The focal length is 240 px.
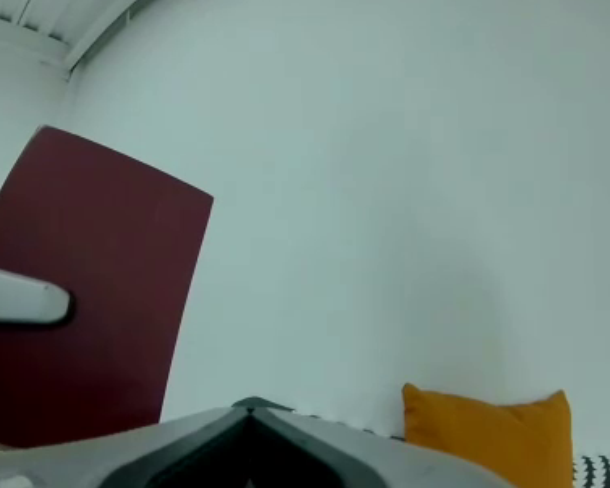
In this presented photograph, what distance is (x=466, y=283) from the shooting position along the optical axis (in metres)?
0.463

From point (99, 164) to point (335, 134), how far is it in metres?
0.541

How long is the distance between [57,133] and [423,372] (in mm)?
647

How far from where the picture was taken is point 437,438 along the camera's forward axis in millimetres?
315

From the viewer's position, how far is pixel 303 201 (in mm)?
599

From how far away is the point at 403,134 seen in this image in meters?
0.538

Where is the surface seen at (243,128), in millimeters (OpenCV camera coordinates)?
(-167, -344, 685)

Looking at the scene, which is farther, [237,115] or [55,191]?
[237,115]

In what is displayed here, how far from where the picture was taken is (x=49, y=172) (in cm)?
11.0

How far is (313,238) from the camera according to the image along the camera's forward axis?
0.581 m

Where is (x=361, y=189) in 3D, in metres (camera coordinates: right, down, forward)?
(0.126, -0.121, 0.557)

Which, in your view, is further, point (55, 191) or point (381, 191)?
point (381, 191)

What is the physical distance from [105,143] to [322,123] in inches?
44.13

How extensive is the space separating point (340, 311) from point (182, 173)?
657 millimetres

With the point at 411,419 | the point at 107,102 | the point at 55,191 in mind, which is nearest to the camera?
the point at 55,191

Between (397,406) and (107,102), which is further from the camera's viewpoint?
(107,102)

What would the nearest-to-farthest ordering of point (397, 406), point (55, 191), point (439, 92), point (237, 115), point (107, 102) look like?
point (55, 191)
point (397, 406)
point (439, 92)
point (237, 115)
point (107, 102)

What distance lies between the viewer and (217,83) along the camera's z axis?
2.447 feet

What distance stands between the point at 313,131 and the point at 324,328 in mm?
481

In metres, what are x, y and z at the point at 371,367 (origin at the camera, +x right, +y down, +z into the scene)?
(0.155, 0.264, 0.498)

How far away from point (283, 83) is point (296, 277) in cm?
54.4

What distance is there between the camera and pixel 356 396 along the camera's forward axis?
49.6 centimetres

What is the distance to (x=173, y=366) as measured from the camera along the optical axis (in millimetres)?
681
